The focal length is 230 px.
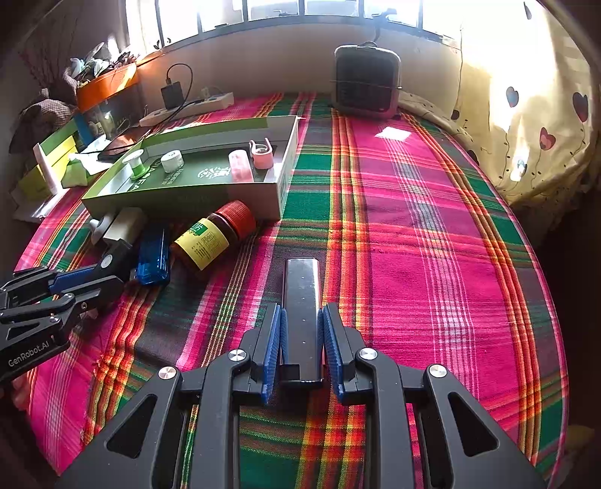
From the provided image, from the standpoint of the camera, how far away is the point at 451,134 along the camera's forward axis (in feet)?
1.09

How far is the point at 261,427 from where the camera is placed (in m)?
0.09

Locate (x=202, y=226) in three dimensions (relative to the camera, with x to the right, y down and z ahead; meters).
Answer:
(-0.061, -0.016, 0.136)

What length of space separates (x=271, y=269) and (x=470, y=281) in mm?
146

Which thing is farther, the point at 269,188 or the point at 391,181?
the point at 391,181

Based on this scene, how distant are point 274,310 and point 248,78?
607 mm

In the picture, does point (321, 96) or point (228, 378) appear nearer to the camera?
point (228, 378)

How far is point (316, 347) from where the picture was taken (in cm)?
10.8

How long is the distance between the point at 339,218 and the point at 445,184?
0.14 m

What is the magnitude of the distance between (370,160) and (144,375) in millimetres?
286

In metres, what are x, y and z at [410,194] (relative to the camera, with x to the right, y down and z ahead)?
(0.106, -0.055, 0.197)

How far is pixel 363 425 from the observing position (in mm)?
88

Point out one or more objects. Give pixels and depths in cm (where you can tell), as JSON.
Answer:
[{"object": "heart-print curtain", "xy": [526, 124]}, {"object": "dark shiny flat bar", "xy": [302, 293], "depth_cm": 12.8}]

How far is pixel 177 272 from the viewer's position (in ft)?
0.50

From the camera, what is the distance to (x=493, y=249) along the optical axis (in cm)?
15.2

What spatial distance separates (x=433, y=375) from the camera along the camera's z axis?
61 millimetres

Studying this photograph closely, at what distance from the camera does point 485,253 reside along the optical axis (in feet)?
0.49

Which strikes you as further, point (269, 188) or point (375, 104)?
point (375, 104)
